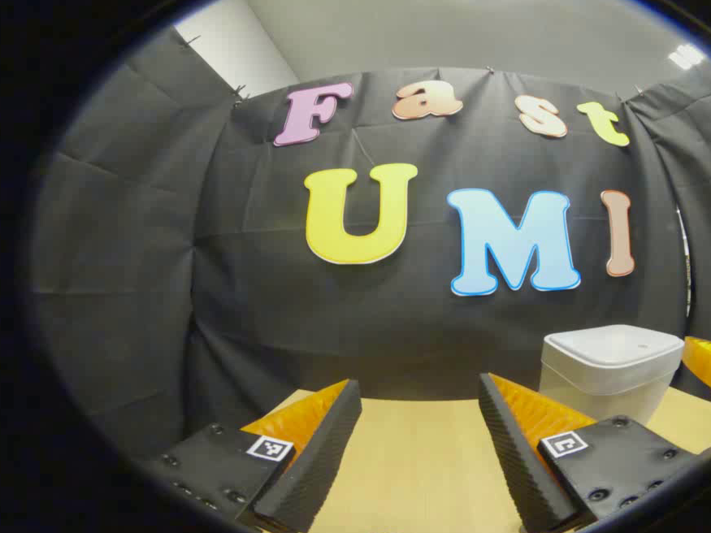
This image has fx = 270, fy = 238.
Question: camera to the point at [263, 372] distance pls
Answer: Estimated at 805 millimetres.

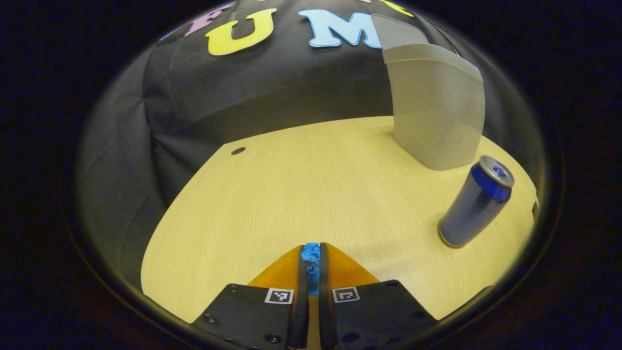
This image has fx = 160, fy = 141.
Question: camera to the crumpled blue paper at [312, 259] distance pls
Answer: Estimated at 101 millimetres.

